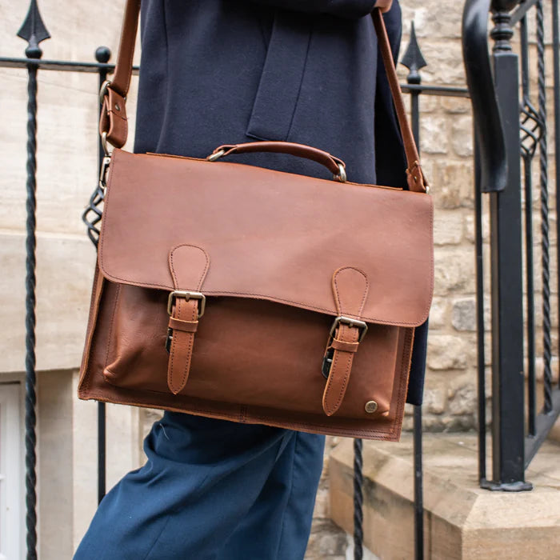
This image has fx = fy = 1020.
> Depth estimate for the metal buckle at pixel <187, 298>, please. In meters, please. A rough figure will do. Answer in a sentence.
From the viewpoint of this photo, the metal buckle at pixel <187, 298> is 1.15 meters away.
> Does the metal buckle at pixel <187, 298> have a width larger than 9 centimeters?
Nope
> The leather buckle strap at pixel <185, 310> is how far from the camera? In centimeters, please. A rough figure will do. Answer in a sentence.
The distance between the lens and the leather buckle strap at pixel <185, 310> is 114 centimeters.
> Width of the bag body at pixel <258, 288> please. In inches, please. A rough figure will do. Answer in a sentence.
The bag body at pixel <258, 288> is roughly 15 inches across.
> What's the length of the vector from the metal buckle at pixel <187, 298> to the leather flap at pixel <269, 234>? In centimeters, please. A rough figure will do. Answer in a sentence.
distance from the metal buckle at pixel <187, 298> to the leather flap at pixel <269, 234> is roughly 13 centimeters
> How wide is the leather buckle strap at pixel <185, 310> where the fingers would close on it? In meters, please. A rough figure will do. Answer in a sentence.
The estimated width of the leather buckle strap at pixel <185, 310> is 0.04 meters.
